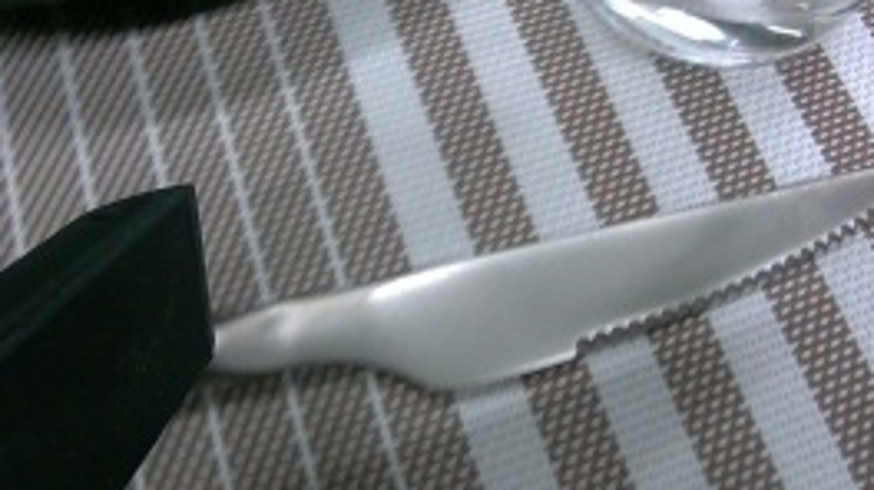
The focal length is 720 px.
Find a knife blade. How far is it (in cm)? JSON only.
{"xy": [491, 316], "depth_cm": 11.8}
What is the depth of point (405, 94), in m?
0.136
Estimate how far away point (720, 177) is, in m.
0.133
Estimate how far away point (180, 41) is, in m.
0.138
